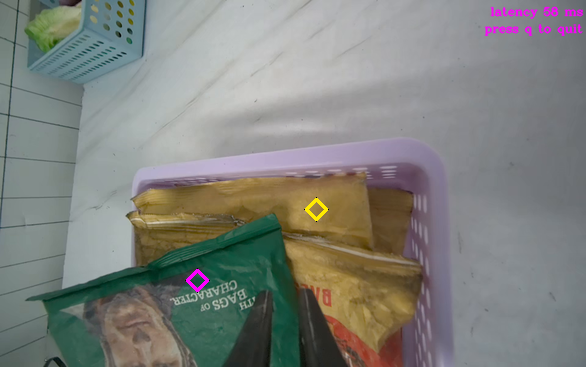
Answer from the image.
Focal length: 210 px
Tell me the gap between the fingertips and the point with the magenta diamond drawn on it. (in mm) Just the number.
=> 75
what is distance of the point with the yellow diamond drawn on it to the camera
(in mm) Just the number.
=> 131
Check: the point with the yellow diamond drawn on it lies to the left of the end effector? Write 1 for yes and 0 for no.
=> 0
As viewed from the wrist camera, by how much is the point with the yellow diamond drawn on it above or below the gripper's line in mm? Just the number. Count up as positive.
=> 15
